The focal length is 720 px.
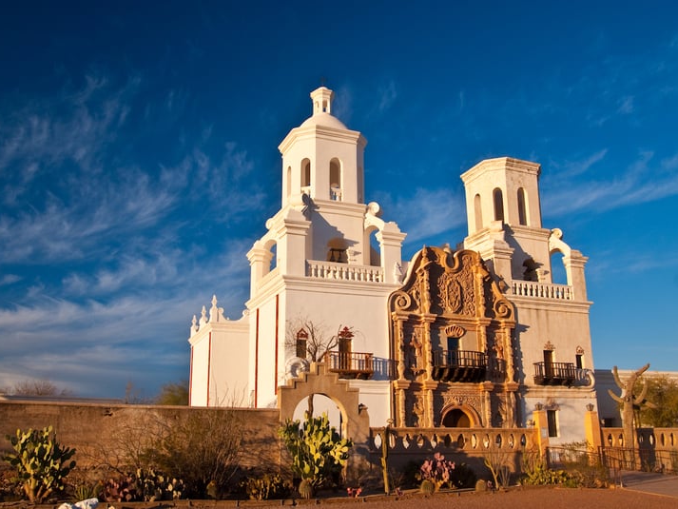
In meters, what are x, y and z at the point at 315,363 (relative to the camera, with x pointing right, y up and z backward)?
(-0.67, -3.08, -20.33)

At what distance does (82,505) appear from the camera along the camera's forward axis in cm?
1398

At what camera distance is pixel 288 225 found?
2873 cm

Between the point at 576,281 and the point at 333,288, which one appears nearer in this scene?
the point at 333,288

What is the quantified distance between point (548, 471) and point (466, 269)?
12.0 metres

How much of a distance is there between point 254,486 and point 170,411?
321 cm

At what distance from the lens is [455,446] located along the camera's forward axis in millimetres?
21658

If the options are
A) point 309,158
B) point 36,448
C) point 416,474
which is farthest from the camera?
point 309,158

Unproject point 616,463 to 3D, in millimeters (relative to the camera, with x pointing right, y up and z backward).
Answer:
(9329, -7032, -24521)

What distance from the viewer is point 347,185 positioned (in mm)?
33141

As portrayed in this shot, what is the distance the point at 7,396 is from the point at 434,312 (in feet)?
117

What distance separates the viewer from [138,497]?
16.5 m

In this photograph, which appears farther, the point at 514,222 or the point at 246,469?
the point at 514,222

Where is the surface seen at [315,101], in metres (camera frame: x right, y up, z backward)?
(-1.18, 7.59, -35.83)

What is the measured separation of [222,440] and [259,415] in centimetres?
172

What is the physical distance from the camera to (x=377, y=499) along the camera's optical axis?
17743 mm

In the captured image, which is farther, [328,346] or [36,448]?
[328,346]

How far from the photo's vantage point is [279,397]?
1994 centimetres

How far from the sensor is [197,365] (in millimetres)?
36633

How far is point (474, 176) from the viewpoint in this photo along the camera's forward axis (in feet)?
121

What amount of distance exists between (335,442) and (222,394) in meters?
15.1

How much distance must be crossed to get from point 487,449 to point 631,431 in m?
7.52

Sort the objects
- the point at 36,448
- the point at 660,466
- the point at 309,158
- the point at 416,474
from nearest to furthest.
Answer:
1. the point at 36,448
2. the point at 416,474
3. the point at 660,466
4. the point at 309,158
